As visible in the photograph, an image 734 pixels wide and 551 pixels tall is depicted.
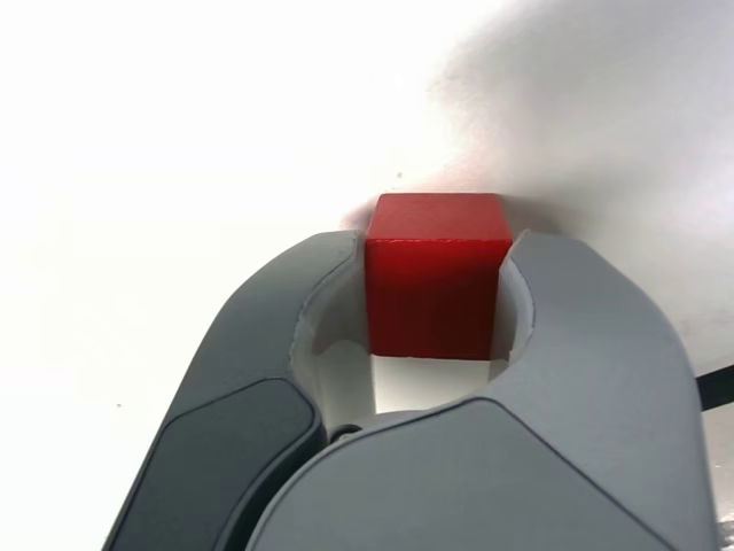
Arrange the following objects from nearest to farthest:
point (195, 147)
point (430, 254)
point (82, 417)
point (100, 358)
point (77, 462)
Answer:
point (430, 254)
point (195, 147)
point (100, 358)
point (82, 417)
point (77, 462)

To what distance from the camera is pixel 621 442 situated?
0.056m

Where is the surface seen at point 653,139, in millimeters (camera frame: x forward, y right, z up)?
(135, 88, 42)

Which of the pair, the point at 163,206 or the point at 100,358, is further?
the point at 100,358

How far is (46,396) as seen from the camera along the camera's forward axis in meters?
0.238

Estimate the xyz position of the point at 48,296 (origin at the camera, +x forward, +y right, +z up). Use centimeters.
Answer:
(20.3, -14.4, -0.9)

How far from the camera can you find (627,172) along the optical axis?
0.462 feet

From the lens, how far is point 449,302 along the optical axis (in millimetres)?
120

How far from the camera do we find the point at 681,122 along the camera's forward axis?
0.433 ft

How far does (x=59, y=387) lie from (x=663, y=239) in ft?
0.928

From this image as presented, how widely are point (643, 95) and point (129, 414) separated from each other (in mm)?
263

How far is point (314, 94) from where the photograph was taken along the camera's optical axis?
0.144m

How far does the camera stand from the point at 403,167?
151 millimetres

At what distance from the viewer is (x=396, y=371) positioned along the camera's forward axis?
0.194m

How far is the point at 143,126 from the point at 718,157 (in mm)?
188

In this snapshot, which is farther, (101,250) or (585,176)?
(101,250)

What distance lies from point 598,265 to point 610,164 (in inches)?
2.70

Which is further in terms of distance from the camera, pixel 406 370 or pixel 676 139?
pixel 406 370

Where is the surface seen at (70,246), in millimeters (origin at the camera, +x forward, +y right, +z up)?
(188, -124, 13)

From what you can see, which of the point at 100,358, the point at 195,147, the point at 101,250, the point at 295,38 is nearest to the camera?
the point at 295,38

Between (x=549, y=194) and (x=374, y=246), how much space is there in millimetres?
69

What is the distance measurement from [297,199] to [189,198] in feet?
0.138

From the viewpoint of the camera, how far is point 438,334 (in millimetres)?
125
